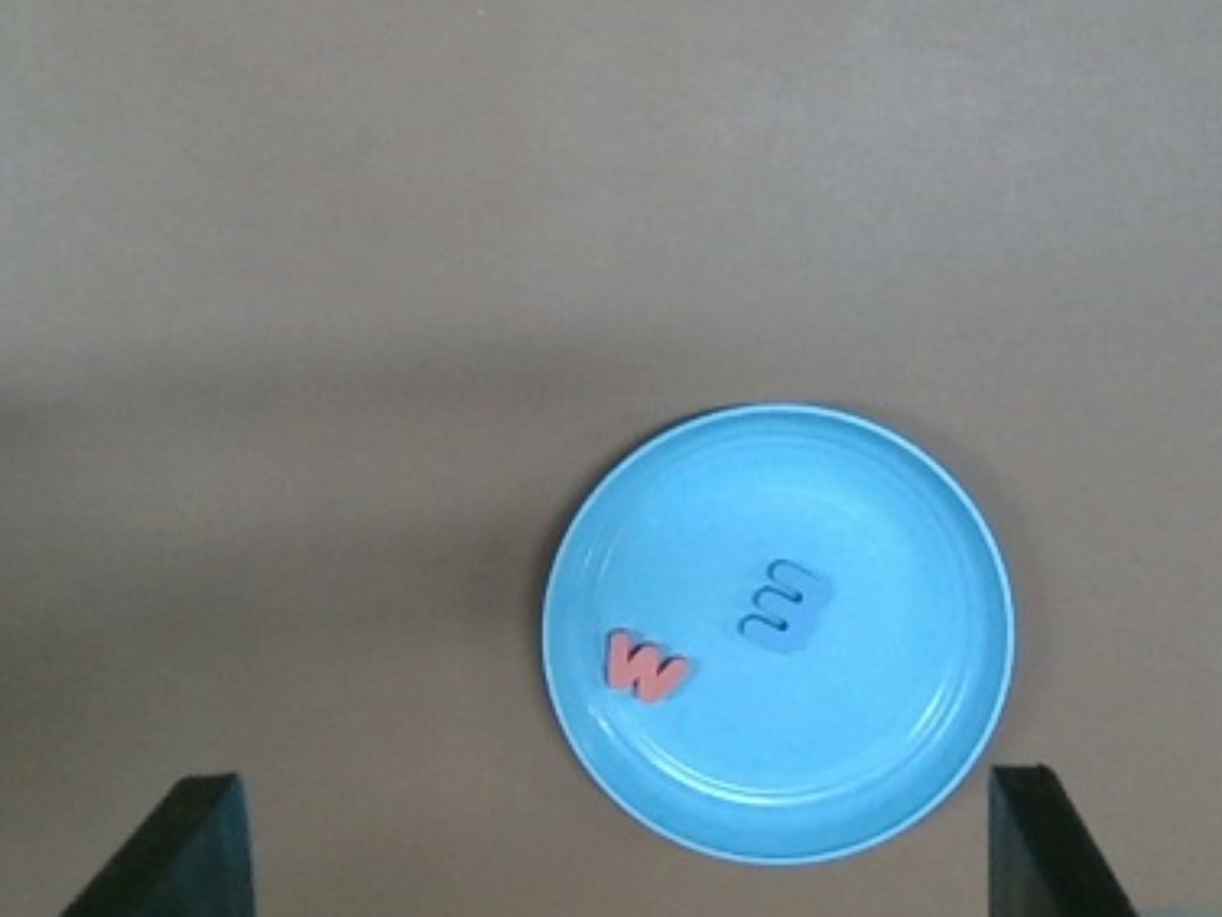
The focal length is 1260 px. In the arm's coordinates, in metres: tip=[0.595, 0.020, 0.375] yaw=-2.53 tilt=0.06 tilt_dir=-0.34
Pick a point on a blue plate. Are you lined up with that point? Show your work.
Blue plate: at (911, 684)
Where the gripper would land: (700, 415)
Offset right in the image ≈ 0.089 m
Offset up in the image ≈ -0.120 m
Image right, in the arm's axes = (cos(yaw), sin(yaw)) = (cos(-2.53), sin(-2.53)) = (-0.819, -0.574)
Image up, in the arm's axes = (-sin(yaw), cos(yaw)) = (0.574, -0.819)
Move = offset right × image right + offset up × image up = 0.089 × (-0.819, -0.574) + (-0.120) × (0.574, -0.819) = (-0.142, 0.047) m
Goal = tip + move = (0.595, 0.020) + (-0.142, 0.047) = (0.453, 0.067) m
Length of the move = √((-0.142)² + 0.047²) = 0.150 m
Lined up (within 0.02 m)? 0.150 ≥ 0.02, so no
